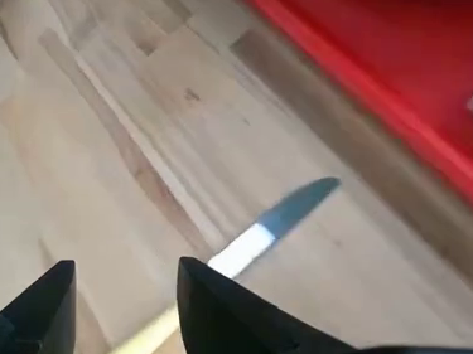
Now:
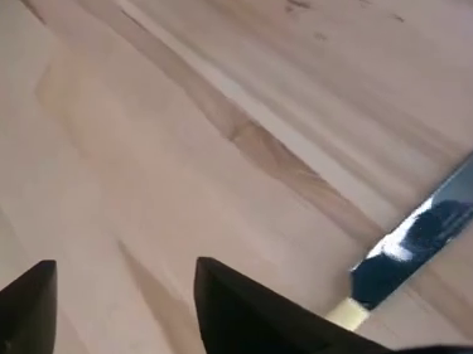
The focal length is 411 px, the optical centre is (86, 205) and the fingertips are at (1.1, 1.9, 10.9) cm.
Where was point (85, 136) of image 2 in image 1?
[30, 154]
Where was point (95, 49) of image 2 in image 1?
[52, 90]
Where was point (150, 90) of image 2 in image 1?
[87, 130]
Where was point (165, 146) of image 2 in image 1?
[89, 173]
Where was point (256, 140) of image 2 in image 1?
[151, 180]
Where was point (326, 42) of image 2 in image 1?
[205, 125]
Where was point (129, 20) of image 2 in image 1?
[83, 76]
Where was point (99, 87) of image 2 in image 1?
[49, 119]
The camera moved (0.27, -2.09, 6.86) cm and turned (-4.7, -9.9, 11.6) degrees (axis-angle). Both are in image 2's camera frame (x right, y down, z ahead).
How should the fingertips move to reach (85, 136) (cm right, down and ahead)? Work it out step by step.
In image 1: (30, 154)
Lens distortion: small
Without the rotation = (30, 154) rotated by (4.7, 9.9, -11.6) degrees = (88, 125)
Shift in y = 125 - 136 = -11 px
Pixels from centre = 125 - 205 = -80 px
Depth = (focal length · move down - pixels from centre · move ahead) / shift = (411 · (-2.09) - (-80) · 6.86) / (-11) = (-858.99 - (-548.8)) / (-11) = -310.19 / (-11) = 28.2 cm
Right of the camera = (x - centre x) · depth / focal length = (85 - 86) · 28.2 / 411 = -0.1 cm
Down from the camera = (y - centre y) · depth / focal length = (136 - 205) · 28.2 / 411 = -4.7 cm
From the fingertips = (right, down, depth) - fingertips = (-0.1, -4.7, 28.2) - (1.1, 1.9, 10.9) = (-1.2, -6.6, 17.3) cm
Between the fingers? no
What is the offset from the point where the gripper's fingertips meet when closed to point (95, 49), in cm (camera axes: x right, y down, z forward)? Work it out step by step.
In image 1: (52, 90)
Lens distortion: small
Without the rotation = (52, 90) rotated by (4.7, 9.9, -11.6) degrees = (96, 56)
Shift in y = 56 - 49 = 7 px, too small to triangulate
Depth ≈ 26.8 cm
Right of the camera = (x - centre x) · depth / focal length = (95 - 86) · 26.8 / 411 = 0.6 cm
Down from the camera = (y - centre y) · depth / focal length = (49 - 205) · 26.8 / 411 = -10.2 cm
From the fingertips = (right, down, depth) - fingertips = (0.6, -10.2, 26.8) - (1.1, 1.9, 10.9) = (-0.5, -12.1, 15.9) cm
Between the fingers? no
